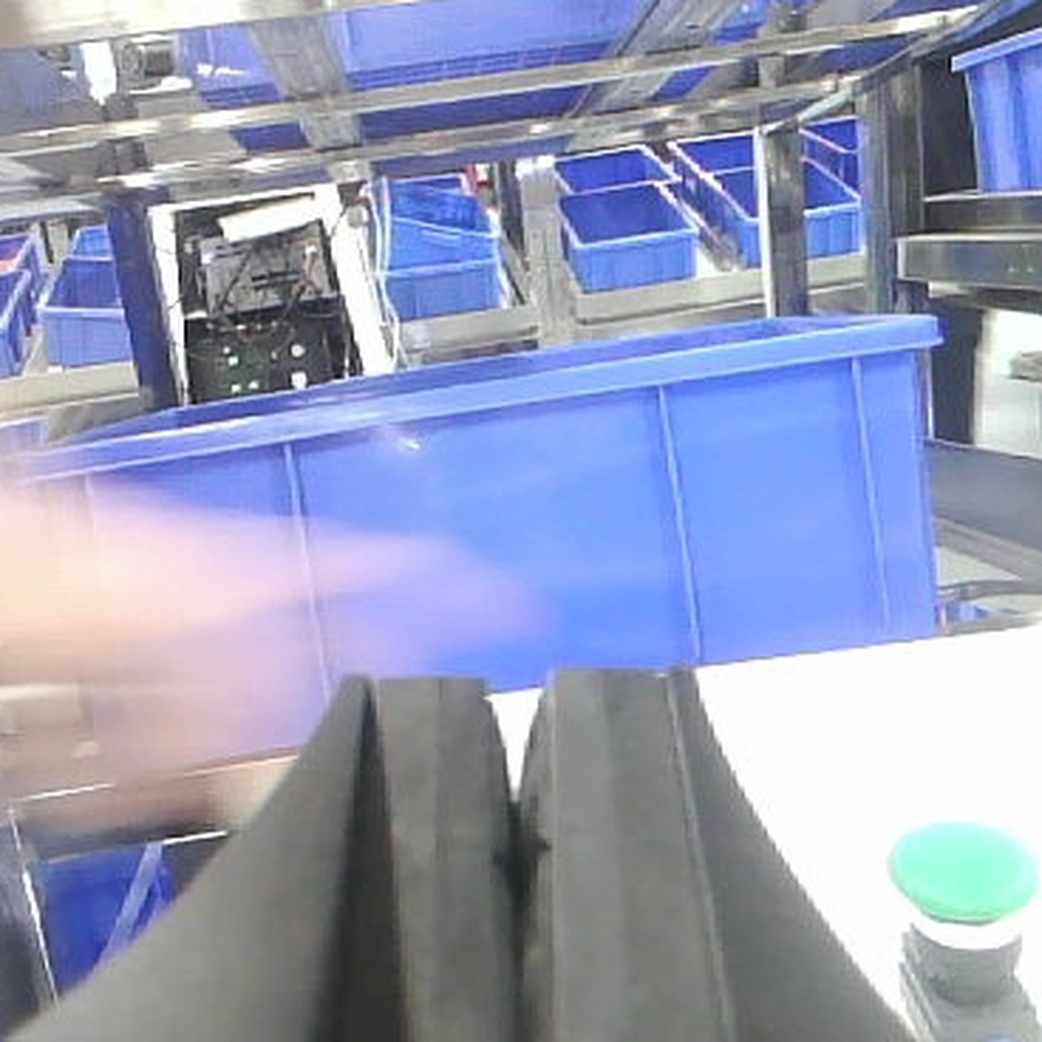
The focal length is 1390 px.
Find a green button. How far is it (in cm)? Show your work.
Location: (964, 884)
Opposite edges: (890, 874), (1037, 874)
Apparent size = 1037 - 890 = 147 px
Actual size ≈ 3.6 cm
Depth = focal length × actual size / apparent size = 1390 × 3.6 / 147 = 34.0 cm
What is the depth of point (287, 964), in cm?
7.7
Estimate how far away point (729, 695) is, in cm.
59.7
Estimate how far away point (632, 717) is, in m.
0.104
